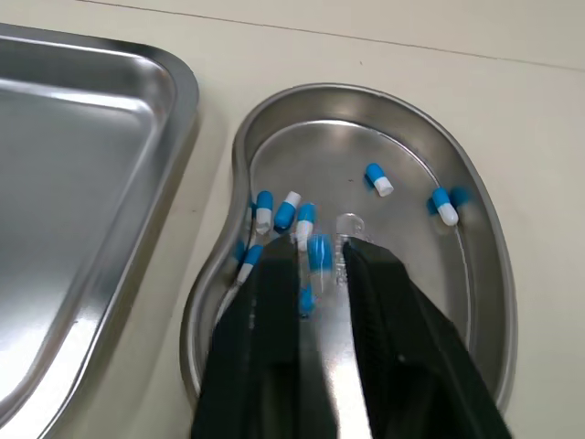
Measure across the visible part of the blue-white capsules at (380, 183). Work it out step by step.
True size ≈ 1.8 cm
Endpoints: (369, 165), (388, 194)
Apparent size = √((388 - 369)² + (194 - 165)²) = 35 px
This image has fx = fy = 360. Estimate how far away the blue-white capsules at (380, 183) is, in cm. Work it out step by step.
Distance from the camera = focal length × true size / apparent size = 360 × 1.8 / 35 = 18.5 cm
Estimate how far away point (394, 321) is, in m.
0.07
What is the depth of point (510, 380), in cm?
11.3
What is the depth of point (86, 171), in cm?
17.7
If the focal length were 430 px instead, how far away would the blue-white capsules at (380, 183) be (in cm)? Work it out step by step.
Distance from the camera = focal length × true size / apparent size = 430 × 1.8 / 35 = 22.1 cm
